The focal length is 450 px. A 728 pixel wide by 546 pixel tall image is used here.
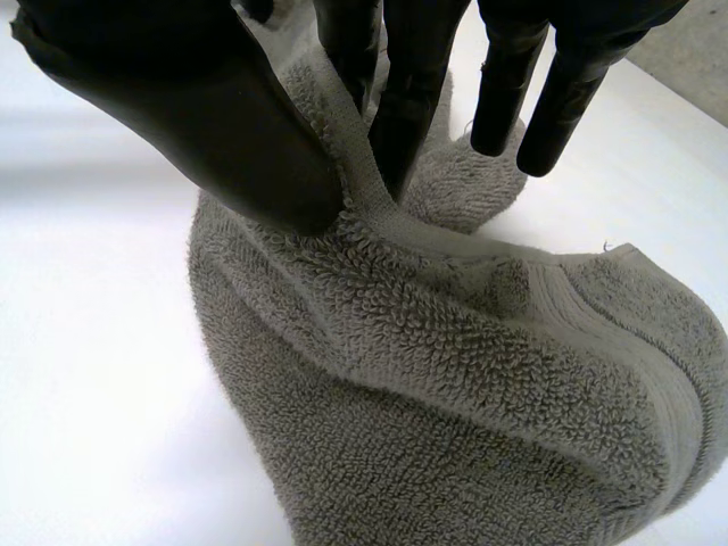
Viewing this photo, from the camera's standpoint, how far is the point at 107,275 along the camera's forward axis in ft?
1.22

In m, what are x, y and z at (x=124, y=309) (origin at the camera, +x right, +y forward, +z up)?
(-0.188, 0.357, -0.033)

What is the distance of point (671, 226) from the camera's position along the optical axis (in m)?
0.48

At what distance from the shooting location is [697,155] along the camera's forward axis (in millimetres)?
549

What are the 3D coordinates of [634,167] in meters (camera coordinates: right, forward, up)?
(0.326, 0.528, 0.121)

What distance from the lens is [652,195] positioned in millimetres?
502

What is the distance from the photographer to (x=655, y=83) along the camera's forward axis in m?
0.67

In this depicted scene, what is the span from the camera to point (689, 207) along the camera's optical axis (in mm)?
494

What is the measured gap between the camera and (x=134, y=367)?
333 mm

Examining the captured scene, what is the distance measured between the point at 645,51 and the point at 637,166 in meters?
0.31

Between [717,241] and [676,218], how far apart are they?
0.144ft

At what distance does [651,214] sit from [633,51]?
39.1cm

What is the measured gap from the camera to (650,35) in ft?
2.27

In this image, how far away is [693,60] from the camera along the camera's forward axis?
0.64 meters

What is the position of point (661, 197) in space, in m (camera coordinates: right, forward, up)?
(0.340, 0.500, 0.081)

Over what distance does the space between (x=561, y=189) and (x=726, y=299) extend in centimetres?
19.1

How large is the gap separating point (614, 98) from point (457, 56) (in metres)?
0.23
